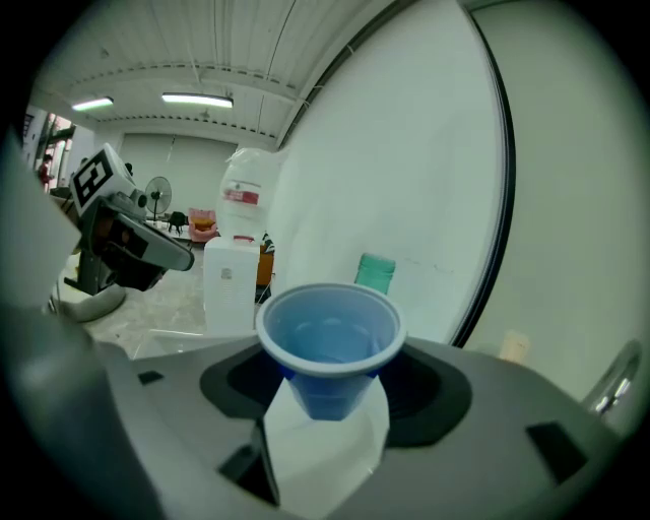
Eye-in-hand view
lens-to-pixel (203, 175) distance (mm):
2789
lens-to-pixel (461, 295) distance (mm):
219
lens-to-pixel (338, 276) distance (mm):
574
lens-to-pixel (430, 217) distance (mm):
289
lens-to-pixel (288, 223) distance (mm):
1387
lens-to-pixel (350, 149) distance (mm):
596
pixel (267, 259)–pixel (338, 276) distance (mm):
1467
